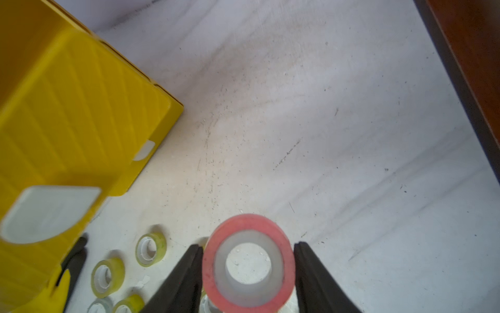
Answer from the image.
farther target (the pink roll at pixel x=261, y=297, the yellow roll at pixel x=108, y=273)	The yellow roll
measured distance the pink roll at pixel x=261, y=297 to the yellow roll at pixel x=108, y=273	33.3 centimeters
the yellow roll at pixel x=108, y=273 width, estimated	5.2 centimeters
